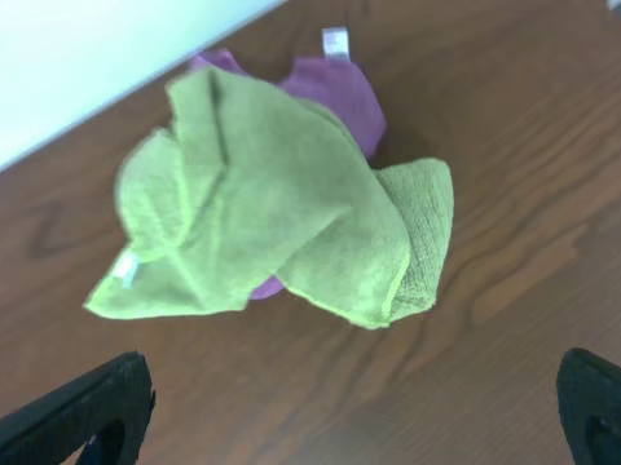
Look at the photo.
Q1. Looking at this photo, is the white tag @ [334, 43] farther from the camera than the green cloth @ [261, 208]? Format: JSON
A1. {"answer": true}

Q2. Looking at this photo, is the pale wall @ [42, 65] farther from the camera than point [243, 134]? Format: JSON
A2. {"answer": true}

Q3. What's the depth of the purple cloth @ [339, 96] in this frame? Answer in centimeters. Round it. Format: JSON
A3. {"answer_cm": 35}

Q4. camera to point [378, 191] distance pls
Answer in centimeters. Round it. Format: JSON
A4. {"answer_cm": 25}

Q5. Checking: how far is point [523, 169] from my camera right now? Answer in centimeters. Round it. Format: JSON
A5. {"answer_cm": 33}

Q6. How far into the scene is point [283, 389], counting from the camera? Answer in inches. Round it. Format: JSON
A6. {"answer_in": 13}

